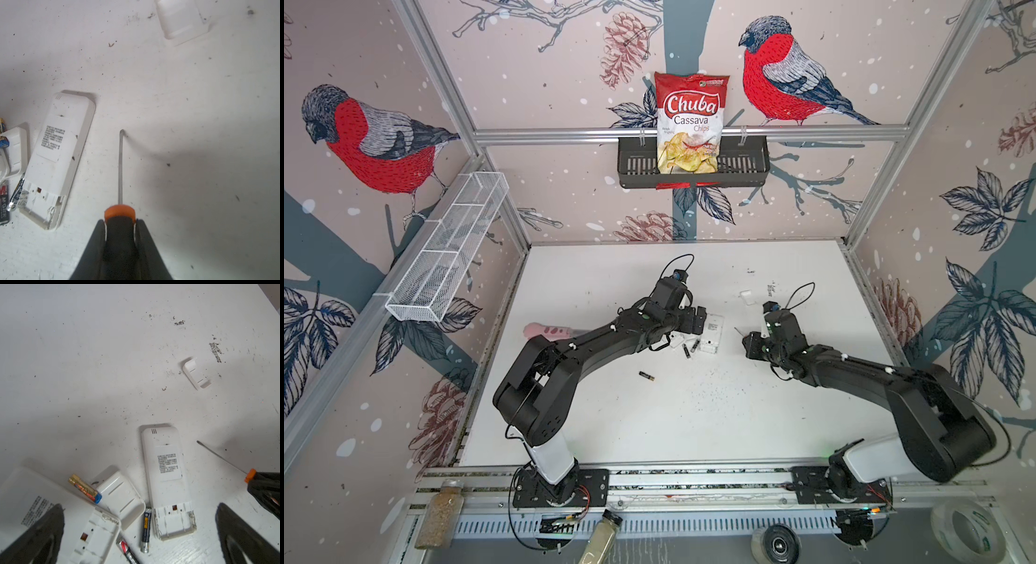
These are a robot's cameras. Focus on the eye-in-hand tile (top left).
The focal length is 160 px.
| measured fingertip distance to the screwdriver at 120,169 (cm) | 5 |
